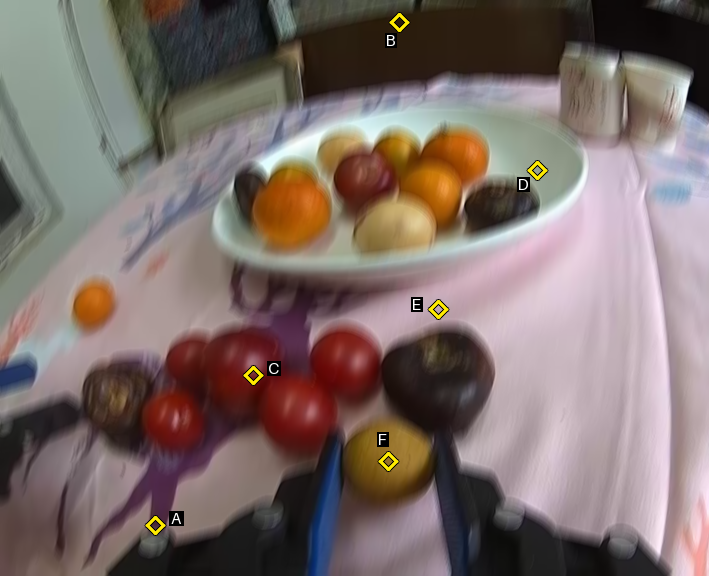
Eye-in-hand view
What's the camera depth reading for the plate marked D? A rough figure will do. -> Maybe 0.24 metres.
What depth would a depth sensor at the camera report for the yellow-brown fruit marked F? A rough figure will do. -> Looks like 0.10 metres.
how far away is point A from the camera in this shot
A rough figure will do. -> 0.13 metres or so.
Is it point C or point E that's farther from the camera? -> Point E is more distant.
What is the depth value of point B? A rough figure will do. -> Roughly 0.93 metres from the viewpoint.
